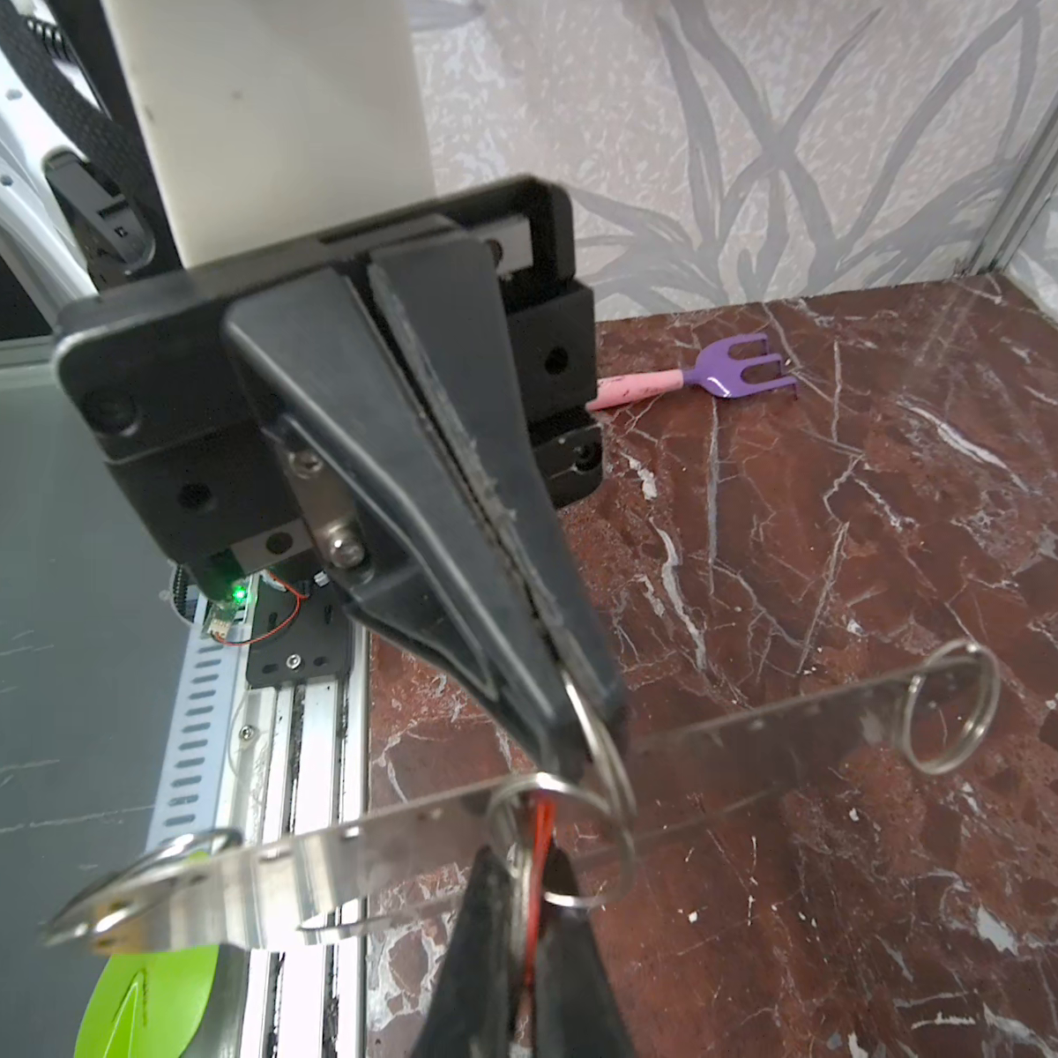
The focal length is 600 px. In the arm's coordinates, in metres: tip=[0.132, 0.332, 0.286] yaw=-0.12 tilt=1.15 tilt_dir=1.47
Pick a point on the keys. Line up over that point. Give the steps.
Keys: at (540, 823)
Spot straight below the gripper: (526, 998)
Gap right in the image ≈ 0.006 m
Gap up in the image ≈ 0.004 m
Image right, in the arm's axes = (cos(yaw), sin(yaw)) = (cos(-0.12), sin(-0.12)) = (0.993, -0.120)
Image up, in the arm's axes = (-sin(yaw), cos(yaw)) = (0.120, 0.993)
Move = gap right × image right + gap up × image up = 0.006 × (0.993, -0.120) + 0.004 × (0.120, 0.993) = (0.006, 0.003) m
New position = tip + move = (0.132, 0.332) + (0.006, 0.003) = (0.138, 0.335) m
Distance to move = √(0.006² + 0.003²) = 0.007 m
Already lined up (within 0.02 m)? 0.007 < 0.02, so yes
